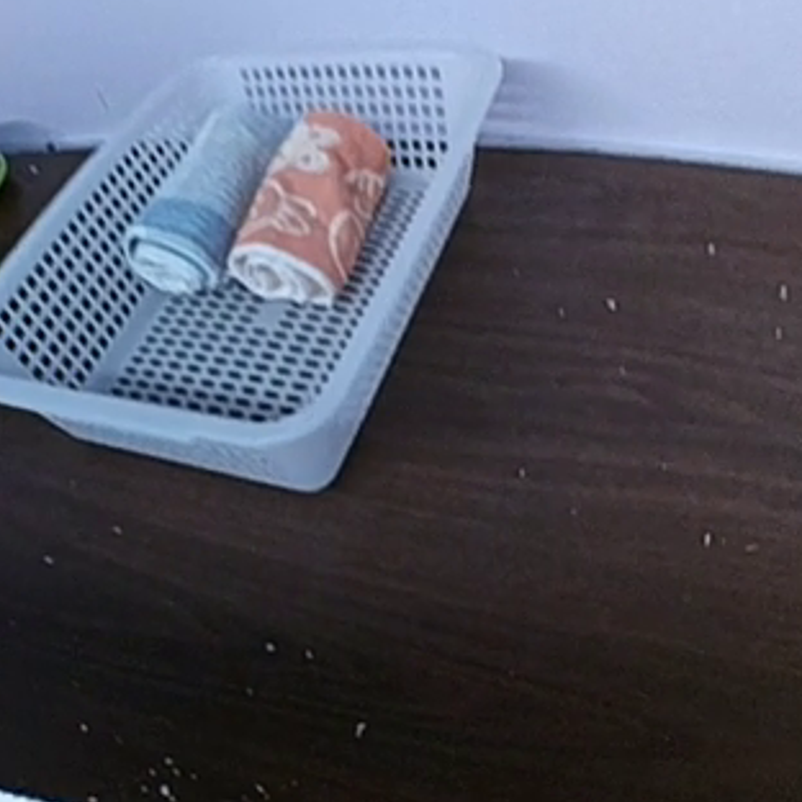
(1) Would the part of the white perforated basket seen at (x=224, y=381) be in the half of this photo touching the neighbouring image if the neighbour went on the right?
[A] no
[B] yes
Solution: [A]
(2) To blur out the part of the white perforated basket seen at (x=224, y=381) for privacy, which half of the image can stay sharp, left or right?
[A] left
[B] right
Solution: [B]
